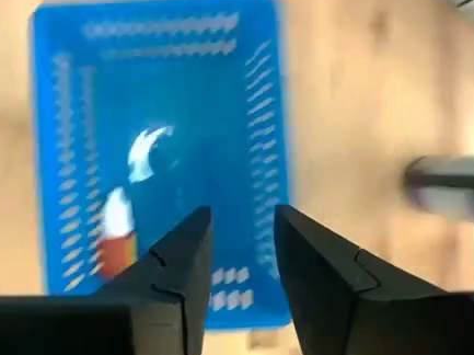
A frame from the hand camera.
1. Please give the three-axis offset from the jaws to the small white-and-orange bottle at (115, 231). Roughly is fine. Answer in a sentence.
Move 67 mm left, 50 mm down and 77 mm forward.
